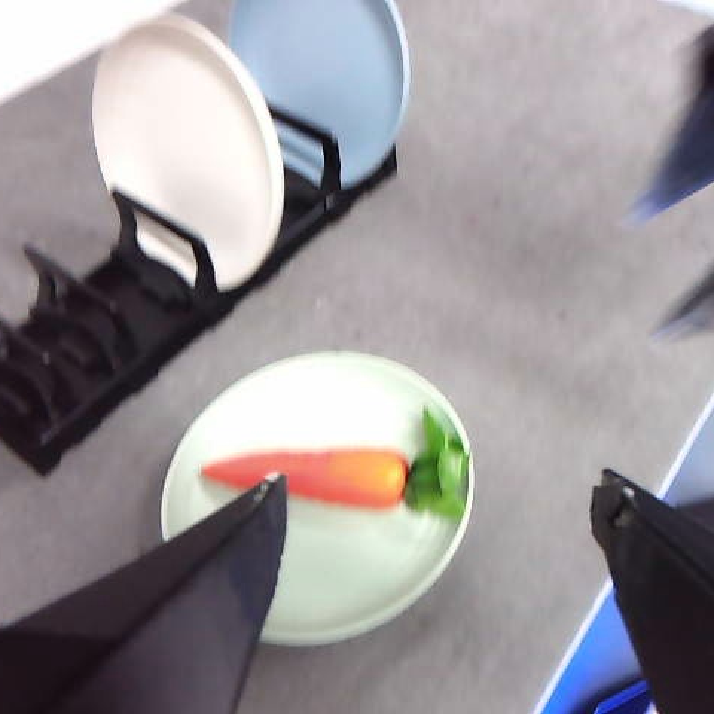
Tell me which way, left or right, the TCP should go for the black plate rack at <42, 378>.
left
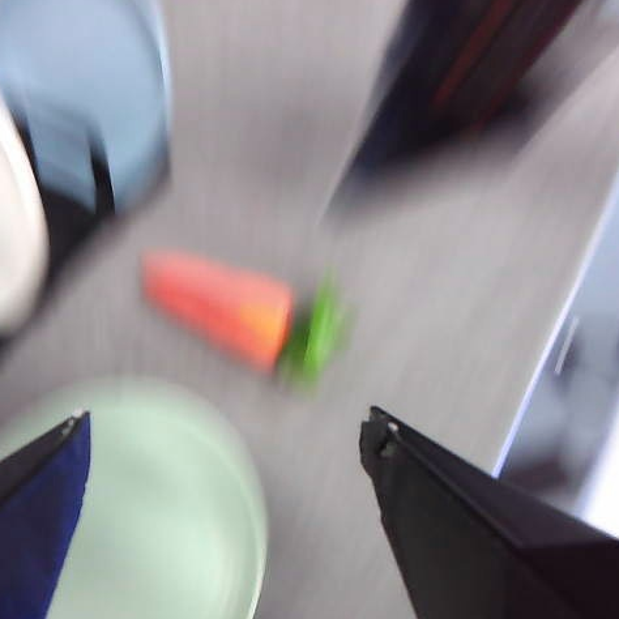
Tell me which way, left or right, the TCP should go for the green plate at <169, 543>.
left
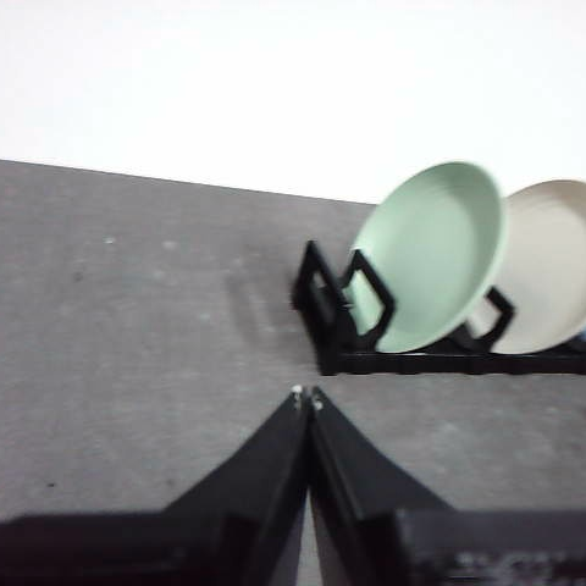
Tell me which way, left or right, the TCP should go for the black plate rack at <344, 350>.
right
